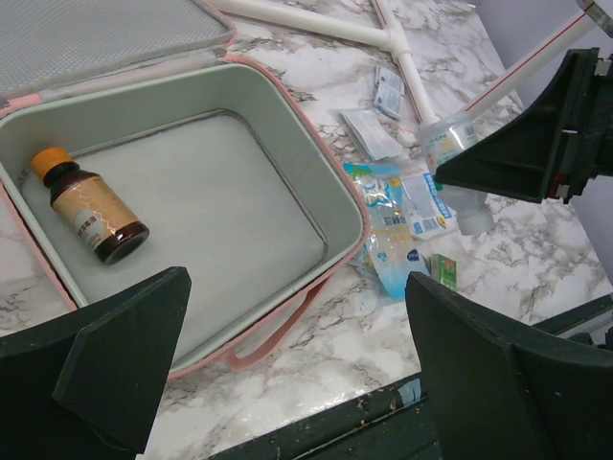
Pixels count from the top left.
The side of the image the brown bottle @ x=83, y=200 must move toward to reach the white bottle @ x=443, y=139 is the right.
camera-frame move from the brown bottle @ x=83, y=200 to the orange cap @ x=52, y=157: 0.030 metres to the left, 0.035 metres up and 0.007 metres forward
